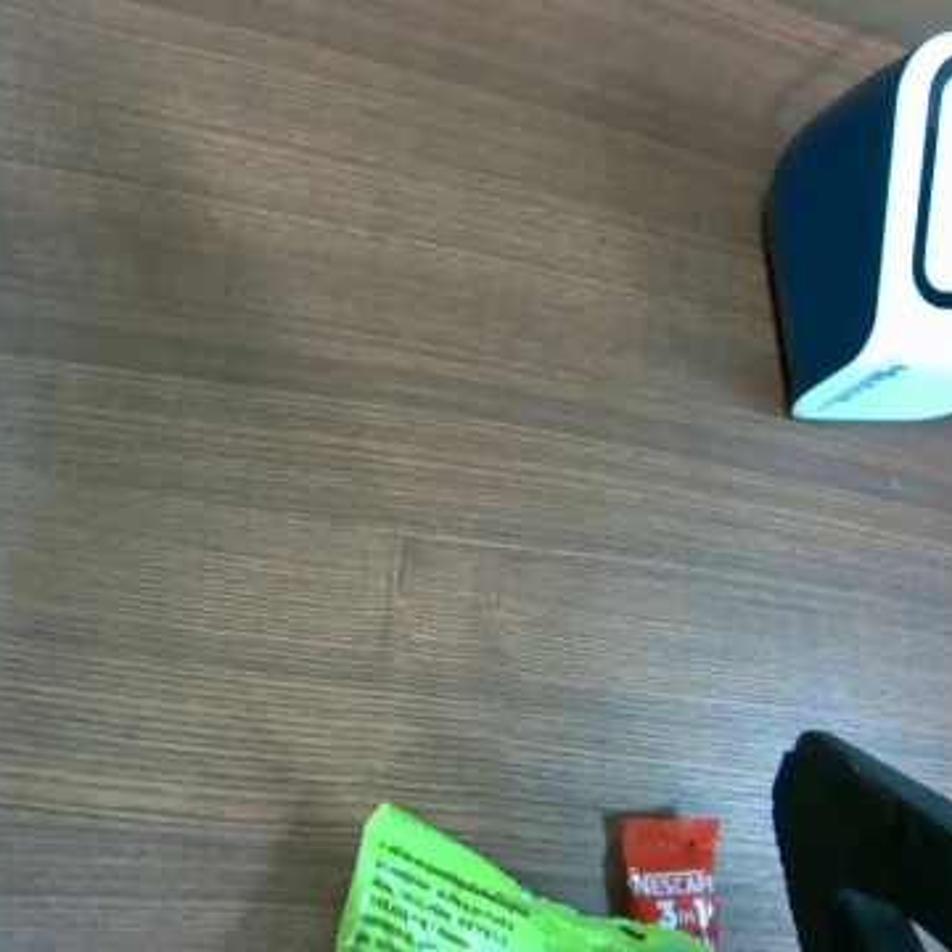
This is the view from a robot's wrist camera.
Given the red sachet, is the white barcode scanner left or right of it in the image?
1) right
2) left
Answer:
1
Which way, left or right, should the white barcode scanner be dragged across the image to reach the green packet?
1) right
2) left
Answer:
2
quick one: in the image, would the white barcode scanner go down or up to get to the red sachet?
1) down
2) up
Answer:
1
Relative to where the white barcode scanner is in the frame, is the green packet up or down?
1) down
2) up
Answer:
1
